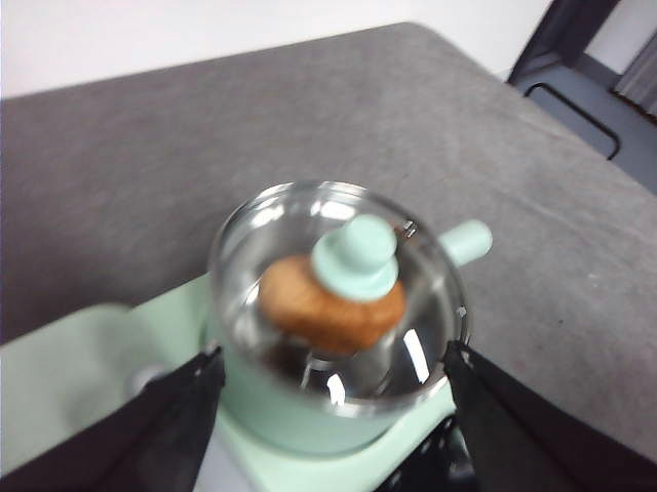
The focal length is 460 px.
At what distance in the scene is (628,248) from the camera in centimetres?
63.0

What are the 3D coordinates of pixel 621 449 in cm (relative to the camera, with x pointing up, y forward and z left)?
(-3.2, 7.3, -4.5)

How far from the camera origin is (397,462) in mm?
307

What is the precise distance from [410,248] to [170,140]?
0.32 m

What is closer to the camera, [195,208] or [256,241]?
[256,241]

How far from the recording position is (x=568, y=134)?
0.78m

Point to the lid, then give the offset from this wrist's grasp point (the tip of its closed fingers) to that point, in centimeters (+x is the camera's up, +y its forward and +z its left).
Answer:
(339, 297), offset (0.0, 14.9, -0.1)

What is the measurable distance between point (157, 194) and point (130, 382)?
26.7 centimetres

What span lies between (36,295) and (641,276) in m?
0.67

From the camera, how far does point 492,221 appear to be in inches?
22.98

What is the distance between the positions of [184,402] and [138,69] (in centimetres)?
57.0

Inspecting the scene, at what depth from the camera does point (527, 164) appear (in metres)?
0.69

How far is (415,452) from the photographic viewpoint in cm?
31.4

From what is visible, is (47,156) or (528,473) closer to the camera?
(528,473)

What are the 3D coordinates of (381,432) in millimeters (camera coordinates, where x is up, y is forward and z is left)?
(-118, 296, -29)

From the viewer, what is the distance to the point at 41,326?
1.152 feet

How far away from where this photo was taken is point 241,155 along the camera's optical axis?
52.8 cm

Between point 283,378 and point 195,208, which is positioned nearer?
point 283,378
